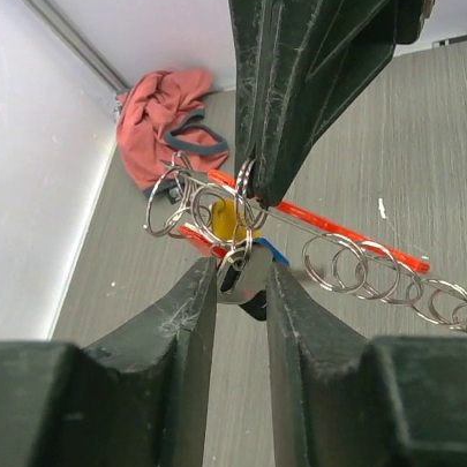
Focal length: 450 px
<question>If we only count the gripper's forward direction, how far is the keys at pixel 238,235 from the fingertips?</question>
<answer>Roughly 0.9 centimeters.</answer>
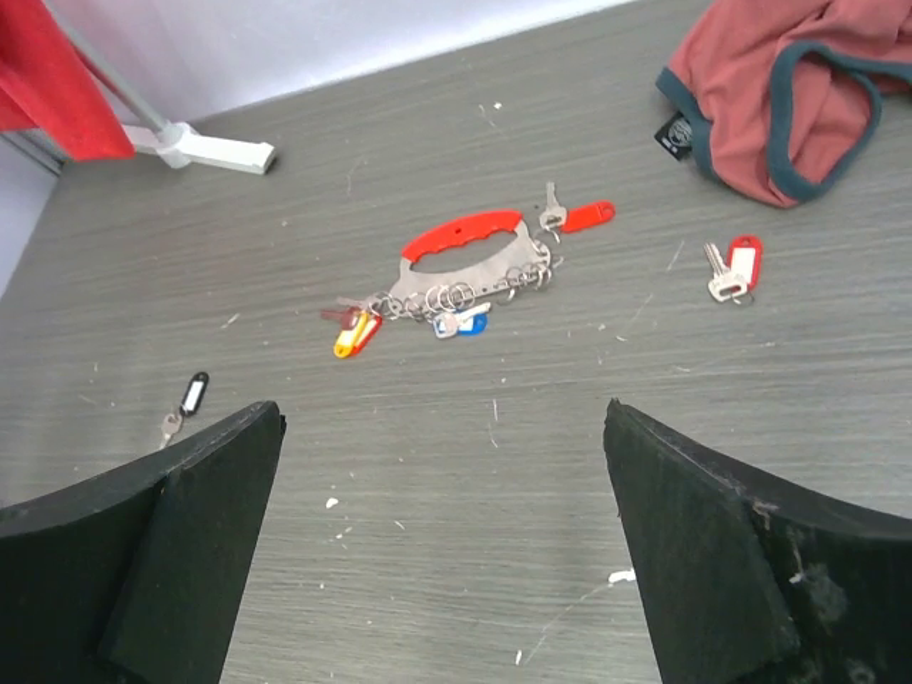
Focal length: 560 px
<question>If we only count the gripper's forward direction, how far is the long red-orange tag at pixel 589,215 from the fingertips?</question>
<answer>Roughly 31.1 centimeters.</answer>
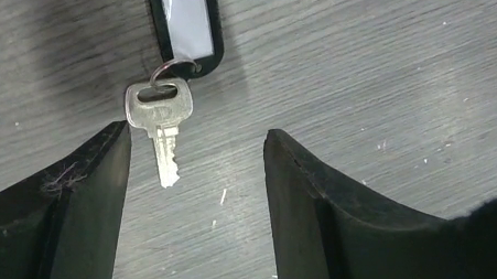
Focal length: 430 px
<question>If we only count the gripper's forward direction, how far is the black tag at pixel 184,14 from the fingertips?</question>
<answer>Roughly 2.5 centimeters.</answer>
